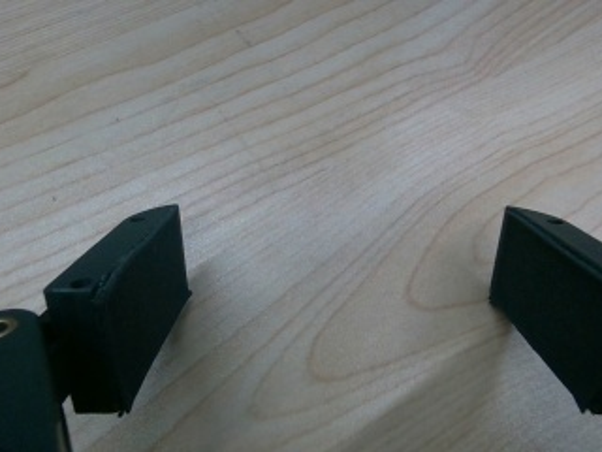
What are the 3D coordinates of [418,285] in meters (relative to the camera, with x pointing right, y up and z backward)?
(0.030, -0.015, -0.103)

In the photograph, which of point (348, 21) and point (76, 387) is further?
point (348, 21)

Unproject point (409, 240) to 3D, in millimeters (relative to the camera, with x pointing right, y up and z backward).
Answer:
(29, -4, -108)

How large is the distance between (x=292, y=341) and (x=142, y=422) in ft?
0.123

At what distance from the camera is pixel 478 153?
0.121 meters

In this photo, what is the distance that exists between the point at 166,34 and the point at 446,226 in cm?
11.5

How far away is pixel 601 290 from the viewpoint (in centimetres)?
6.2

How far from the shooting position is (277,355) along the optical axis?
0.096 metres

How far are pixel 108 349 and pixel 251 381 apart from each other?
1.57 inches

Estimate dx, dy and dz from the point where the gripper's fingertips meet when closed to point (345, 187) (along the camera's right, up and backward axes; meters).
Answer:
(0.001, 0.018, -0.003)

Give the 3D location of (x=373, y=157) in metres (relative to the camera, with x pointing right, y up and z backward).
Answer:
(0.021, 0.020, -0.120)

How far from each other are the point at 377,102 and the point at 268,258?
0.204ft

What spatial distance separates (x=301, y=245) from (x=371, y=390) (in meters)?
0.039

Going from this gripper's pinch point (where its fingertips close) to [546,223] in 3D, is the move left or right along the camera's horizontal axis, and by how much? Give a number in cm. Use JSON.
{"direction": "right", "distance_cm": 3.6}

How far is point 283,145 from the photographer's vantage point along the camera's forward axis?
0.122m

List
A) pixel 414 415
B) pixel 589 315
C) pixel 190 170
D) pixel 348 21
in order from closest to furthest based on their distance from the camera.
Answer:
pixel 589 315 < pixel 414 415 < pixel 190 170 < pixel 348 21

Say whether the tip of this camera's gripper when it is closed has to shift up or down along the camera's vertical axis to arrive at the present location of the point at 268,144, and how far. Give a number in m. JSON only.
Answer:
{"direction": "up", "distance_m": 0.032}

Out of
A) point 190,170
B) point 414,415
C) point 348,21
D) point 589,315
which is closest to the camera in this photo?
point 589,315

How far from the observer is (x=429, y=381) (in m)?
0.093

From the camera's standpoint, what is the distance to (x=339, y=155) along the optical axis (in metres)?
0.121

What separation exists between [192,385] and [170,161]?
0.063 meters

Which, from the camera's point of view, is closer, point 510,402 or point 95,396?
point 95,396

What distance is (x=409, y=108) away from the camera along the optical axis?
0.128m

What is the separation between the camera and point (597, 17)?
0.482 ft

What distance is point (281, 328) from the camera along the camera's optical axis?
99 millimetres

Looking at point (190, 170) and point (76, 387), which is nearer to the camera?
point (76, 387)

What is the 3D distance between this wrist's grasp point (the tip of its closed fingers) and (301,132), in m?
0.039
